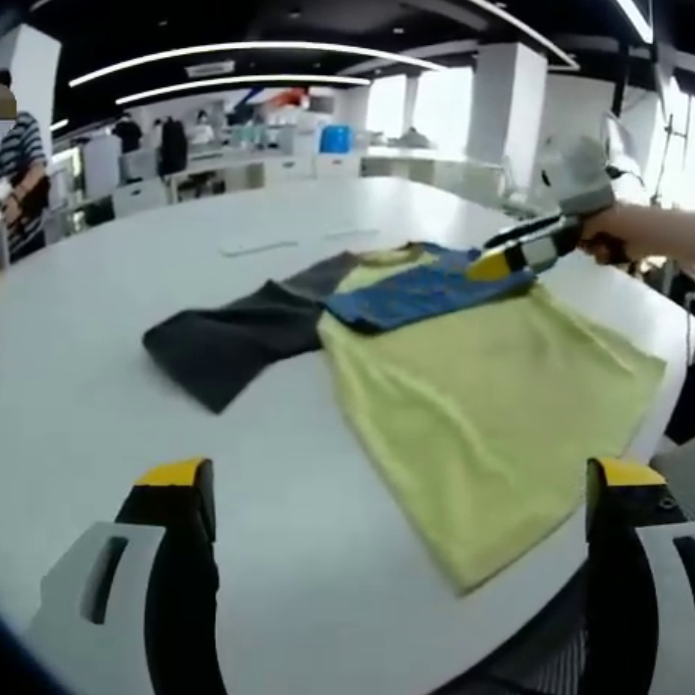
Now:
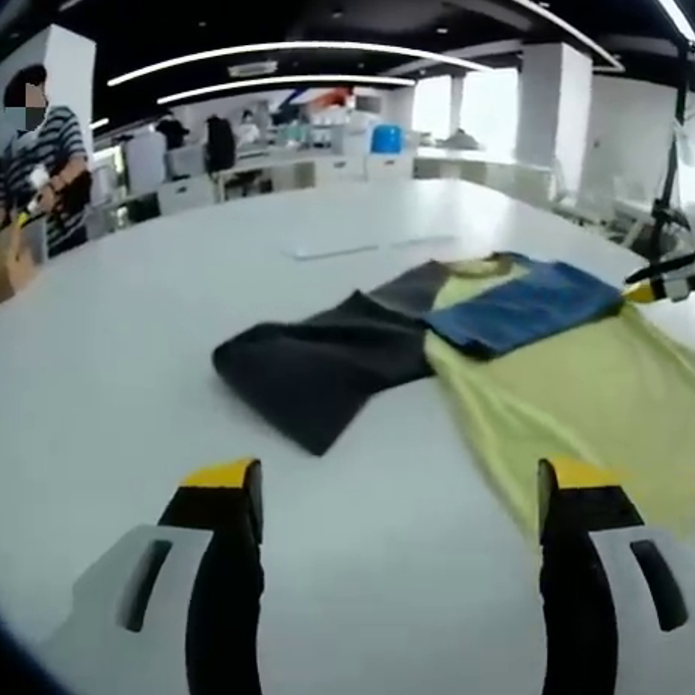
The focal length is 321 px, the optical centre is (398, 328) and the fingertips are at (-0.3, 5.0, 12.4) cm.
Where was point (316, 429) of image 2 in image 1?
[217, 394]
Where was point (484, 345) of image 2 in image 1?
[371, 323]
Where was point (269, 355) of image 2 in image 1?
[186, 335]
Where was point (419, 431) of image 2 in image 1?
[303, 395]
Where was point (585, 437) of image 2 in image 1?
[467, 407]
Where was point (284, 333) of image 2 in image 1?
[201, 317]
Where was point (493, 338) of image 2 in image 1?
[384, 317]
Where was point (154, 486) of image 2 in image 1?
[90, 465]
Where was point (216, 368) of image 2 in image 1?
[145, 349]
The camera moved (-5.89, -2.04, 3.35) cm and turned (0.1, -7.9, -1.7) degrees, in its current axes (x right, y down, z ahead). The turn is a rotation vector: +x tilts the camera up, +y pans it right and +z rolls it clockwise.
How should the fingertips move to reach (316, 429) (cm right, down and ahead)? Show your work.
Match in image 1: (217, 394)
Lens distortion: too large to triangulate
Estimated depth ≈ 21.5 cm
Right of the camera ≈ -5.8 cm
Down from the camera ≈ 7.2 cm
From the fingertips = (right, down, depth) − fingertips = (-5.8, 7.2, 21.5) − (-0.3, 5.0, 12.4) = (-5.5, 2.2, 9.1) cm
Would closing now pinch that exact spot? no
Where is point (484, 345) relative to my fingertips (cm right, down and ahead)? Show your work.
Match in image 1: (371, 323)
Lens distortion: small
Corrected for the turn = (371, 323) rotated by (-0.1, 7.9, 1.7) degrees = (415, 323)
Disparity in x = 415 − 484 = -69 px
Pixels from centre = 415 − 398 = 17 px
Depth = (focal length × move right − pixels from centre × move ahead) ÷ disparity = (321 × (-5.89) − 17 × 3.35) ÷ (-69) = (-1890.69 − 56.95) ÷ (-69) = -1947.64 ÷ (-69) = 28.2 cm
Right of the camera ≈ 7.8 cm
Down from the camera ≈ 1.6 cm
From the fingertips = (right, down, depth) − fingertips = (7.8, 1.6, 28.2) − (-0.3, 5.0, 12.4) = (8.1, -3.4, 15.8) cm
Would closing now pinch that exact spot? no
